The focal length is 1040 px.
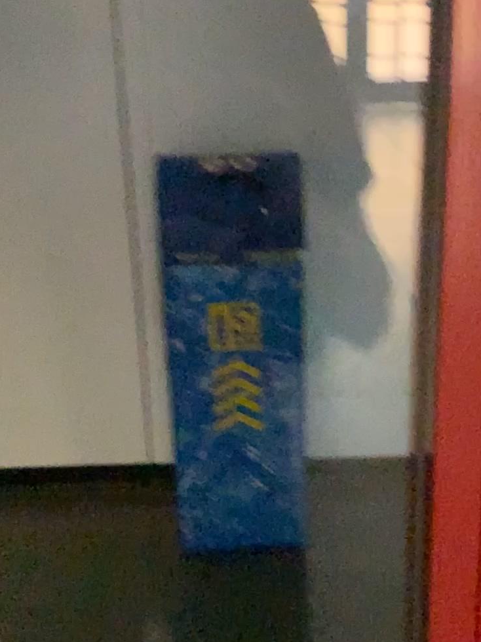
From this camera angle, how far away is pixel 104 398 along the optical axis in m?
1.06

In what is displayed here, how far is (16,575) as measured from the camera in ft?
9.33

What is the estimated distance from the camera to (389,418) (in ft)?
10.7

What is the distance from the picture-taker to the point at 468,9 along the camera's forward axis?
351mm

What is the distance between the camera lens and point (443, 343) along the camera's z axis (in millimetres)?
398

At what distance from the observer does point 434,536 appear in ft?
1.39

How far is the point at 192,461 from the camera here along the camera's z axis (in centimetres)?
110

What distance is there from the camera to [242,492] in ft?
3.67

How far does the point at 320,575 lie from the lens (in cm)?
280
